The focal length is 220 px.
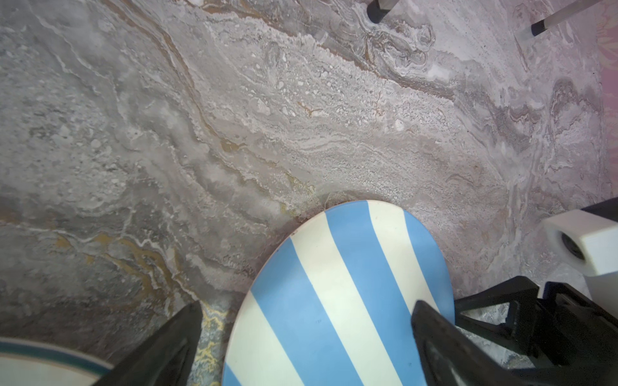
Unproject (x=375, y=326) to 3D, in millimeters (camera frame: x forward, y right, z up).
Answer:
(172, 54, -103)

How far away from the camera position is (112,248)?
4.38 inches

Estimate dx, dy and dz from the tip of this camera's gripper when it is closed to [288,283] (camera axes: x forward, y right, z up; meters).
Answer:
(0.045, -0.011, -0.006)

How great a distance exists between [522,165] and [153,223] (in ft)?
1.35

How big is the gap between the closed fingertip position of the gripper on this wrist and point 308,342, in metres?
0.07

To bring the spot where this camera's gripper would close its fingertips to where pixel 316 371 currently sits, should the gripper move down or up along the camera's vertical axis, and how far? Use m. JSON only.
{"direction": "down", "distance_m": 0.067}

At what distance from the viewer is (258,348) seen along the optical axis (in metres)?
0.13

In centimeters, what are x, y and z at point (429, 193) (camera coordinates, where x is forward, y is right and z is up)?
(21.2, 12.0, -0.4)

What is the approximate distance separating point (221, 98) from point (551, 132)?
467 millimetres

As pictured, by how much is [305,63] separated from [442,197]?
17.7cm

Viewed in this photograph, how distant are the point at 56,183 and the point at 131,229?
3.7cm

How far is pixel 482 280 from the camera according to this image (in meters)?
0.24

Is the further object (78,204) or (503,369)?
(78,204)

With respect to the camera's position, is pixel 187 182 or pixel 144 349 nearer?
pixel 144 349

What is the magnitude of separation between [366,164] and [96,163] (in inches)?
6.80

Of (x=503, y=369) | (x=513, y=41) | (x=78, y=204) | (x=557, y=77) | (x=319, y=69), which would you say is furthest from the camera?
(x=557, y=77)

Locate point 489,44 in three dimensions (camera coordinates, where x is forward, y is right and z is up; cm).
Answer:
(26.7, 22.5, 16.6)

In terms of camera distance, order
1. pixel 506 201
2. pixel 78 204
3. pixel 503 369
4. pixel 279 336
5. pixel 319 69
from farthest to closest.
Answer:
pixel 506 201, pixel 319 69, pixel 279 336, pixel 78 204, pixel 503 369

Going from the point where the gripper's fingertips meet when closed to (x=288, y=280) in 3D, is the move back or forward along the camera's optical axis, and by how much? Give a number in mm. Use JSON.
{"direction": "forward", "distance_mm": 45}

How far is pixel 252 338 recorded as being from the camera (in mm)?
129

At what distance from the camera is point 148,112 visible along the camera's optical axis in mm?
120

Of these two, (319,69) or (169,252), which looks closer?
(169,252)

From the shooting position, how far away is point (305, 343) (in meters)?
0.15

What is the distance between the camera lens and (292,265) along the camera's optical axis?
0.460 feet

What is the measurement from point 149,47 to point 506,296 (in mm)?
321

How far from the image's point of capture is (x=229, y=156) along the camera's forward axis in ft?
0.45

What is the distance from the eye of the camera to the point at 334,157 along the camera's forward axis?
0.553ft
